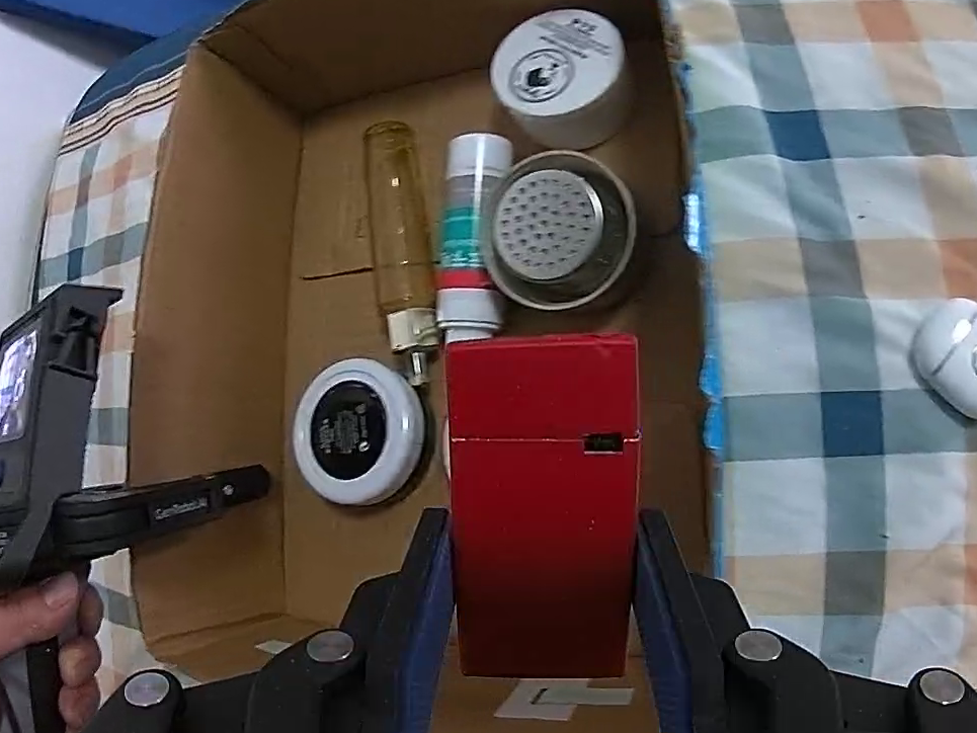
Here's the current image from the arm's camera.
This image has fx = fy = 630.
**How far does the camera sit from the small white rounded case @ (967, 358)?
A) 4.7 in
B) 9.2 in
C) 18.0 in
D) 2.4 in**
B) 9.2 in

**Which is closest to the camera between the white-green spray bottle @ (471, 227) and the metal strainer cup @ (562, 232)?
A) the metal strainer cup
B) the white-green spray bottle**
A) the metal strainer cup

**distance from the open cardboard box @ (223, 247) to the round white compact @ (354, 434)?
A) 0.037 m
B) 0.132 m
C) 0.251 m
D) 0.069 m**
B) 0.132 m

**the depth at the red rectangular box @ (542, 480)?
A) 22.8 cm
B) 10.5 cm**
B) 10.5 cm

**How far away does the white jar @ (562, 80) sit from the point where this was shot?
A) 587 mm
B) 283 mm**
B) 283 mm

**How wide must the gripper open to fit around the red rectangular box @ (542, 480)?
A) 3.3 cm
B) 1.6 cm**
A) 3.3 cm

